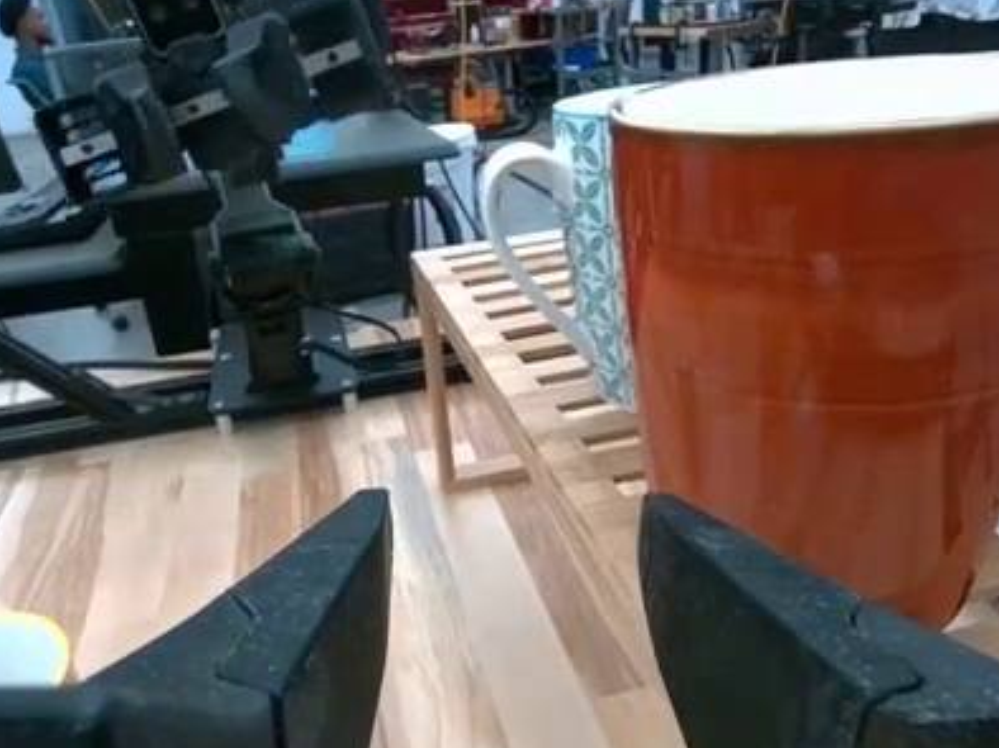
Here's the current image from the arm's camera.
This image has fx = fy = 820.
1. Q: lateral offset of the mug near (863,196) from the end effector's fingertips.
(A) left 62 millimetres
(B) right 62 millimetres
B
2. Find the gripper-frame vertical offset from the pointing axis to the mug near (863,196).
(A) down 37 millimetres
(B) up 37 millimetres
B
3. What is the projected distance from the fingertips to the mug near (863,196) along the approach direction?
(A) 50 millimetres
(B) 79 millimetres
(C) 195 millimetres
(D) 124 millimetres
A
